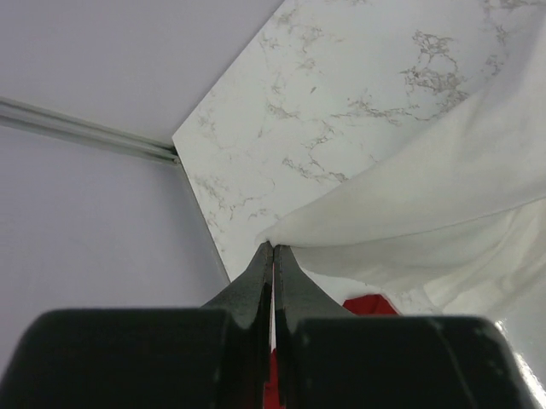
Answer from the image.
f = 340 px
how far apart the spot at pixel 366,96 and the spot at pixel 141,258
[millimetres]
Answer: Roughly 409 mm.
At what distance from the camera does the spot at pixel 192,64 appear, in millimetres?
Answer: The spot at pixel 192,64 sits about 575 mm away.
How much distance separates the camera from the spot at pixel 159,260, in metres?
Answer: It's 0.544 m away.
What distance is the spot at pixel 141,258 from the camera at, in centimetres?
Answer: Close to 52.1 cm.
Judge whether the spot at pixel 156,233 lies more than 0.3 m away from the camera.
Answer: yes
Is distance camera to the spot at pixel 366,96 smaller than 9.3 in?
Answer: no
